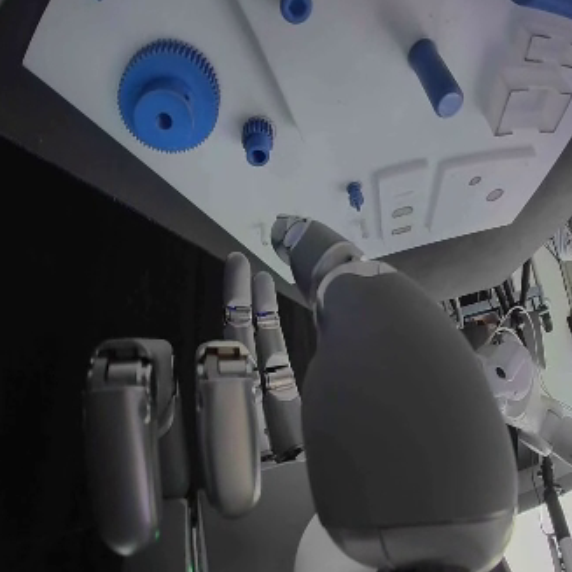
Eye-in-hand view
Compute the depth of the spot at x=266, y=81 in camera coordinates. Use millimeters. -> The spot at x=266, y=81 sits 124 millimeters from the camera.
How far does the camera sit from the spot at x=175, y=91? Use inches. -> The camera is separated from the spot at x=175, y=91 by 4.1 inches.
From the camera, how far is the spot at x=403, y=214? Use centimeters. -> The camera sees the spot at x=403, y=214 at a depth of 23.7 centimeters.
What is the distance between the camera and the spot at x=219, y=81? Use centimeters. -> The distance from the camera to the spot at x=219, y=81 is 12.0 centimeters.
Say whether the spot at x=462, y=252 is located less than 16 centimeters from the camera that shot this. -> no
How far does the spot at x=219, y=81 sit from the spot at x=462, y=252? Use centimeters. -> The Euclidean distance from the spot at x=462, y=252 to the spot at x=219, y=81 measures 44.5 centimeters.
